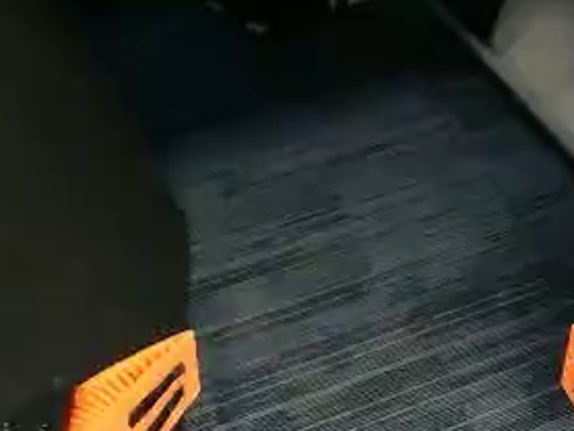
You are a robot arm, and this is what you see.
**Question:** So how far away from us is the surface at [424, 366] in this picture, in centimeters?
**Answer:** 105.8 centimeters

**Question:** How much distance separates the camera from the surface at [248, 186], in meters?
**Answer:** 1.594 meters

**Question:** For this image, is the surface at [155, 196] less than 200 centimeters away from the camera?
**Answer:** Yep

